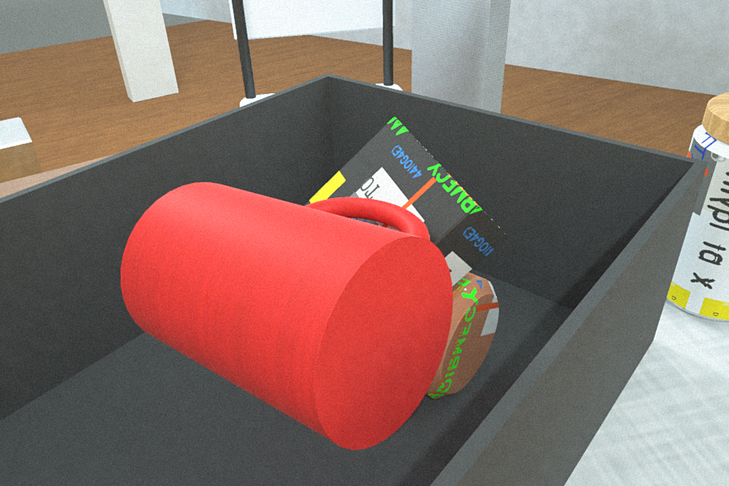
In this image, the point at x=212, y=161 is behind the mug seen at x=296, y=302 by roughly 20 cm.
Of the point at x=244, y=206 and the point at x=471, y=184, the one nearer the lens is the point at x=244, y=206.
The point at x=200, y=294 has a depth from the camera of 21 cm.
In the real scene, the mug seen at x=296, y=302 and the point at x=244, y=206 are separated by 6 cm, point to point.
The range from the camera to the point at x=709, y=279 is 36 cm.
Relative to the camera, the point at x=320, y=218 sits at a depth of 21 cm.
